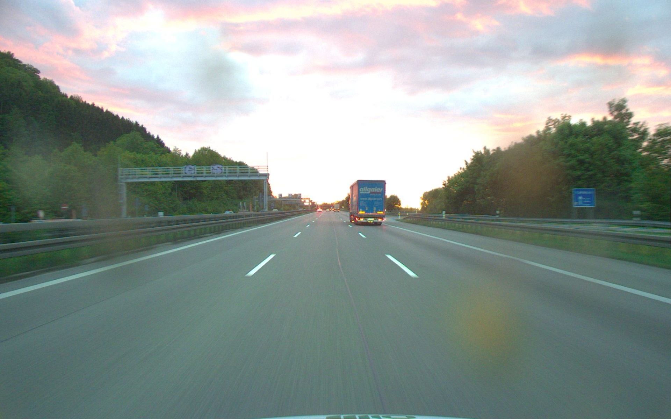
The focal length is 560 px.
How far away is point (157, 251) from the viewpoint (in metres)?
20.0

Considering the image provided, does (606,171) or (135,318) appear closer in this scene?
(135,318)

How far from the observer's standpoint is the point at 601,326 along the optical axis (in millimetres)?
7485

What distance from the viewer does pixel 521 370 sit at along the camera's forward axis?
541cm

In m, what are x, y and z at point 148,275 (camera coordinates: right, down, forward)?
(-4.44, 1.52, 13.03)

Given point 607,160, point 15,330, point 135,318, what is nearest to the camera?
point 15,330

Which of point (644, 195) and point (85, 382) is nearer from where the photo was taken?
point (85, 382)

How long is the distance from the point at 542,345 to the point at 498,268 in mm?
8551

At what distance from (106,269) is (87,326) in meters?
7.57

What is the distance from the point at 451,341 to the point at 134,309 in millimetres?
4839

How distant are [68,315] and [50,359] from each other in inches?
103

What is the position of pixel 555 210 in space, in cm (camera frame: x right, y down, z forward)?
(2464, 46, 6486)

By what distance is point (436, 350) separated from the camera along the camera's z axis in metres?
6.10

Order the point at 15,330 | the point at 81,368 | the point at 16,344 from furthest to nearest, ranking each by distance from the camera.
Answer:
the point at 15,330 > the point at 16,344 > the point at 81,368

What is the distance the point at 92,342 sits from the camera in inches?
254

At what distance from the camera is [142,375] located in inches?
205

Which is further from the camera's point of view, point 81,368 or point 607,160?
point 607,160

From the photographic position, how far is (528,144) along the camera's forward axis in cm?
7482

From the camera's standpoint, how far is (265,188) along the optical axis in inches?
3020

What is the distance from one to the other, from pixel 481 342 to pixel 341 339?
1634mm

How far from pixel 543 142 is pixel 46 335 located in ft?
213

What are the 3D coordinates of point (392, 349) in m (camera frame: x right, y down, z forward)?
(0.56, 1.49, 6.14)

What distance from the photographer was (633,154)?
60495 mm
